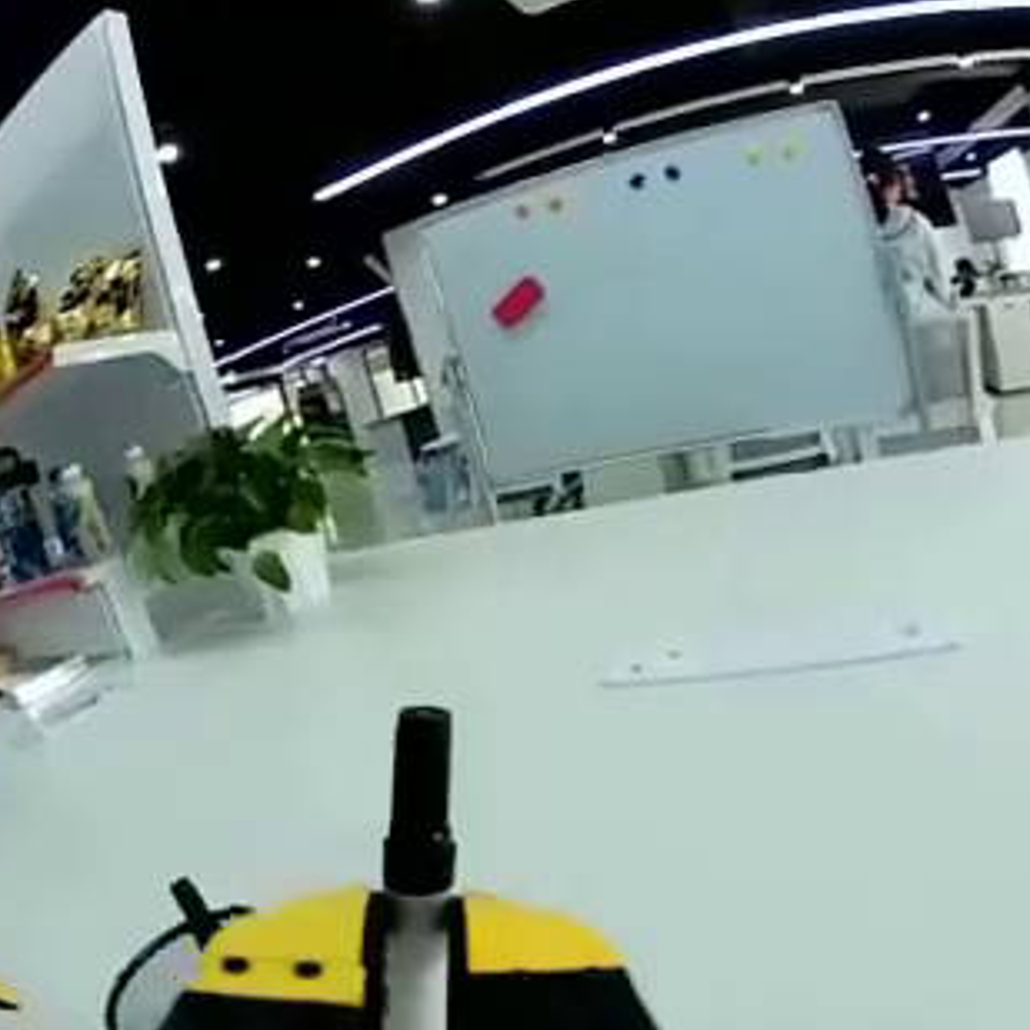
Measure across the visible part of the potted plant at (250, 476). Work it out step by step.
Physical size ≈ 22.1 cm
Opposite edges: (226, 570), (264, 425)
Size in the image = sqrt((264 - 226)^2 + (570 - 425)^2) = 150 px
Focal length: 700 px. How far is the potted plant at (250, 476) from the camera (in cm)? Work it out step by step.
Depth = focal length * physical size / size in the image = 700 * 22.1 / 150 = 103.1 cm
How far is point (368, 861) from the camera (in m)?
0.412
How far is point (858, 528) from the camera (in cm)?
66.4
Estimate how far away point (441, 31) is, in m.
2.795
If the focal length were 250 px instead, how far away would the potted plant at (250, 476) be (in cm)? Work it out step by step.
Depth = focal length * physical size / size in the image = 250 * 22.1 / 150 = 36.8 cm
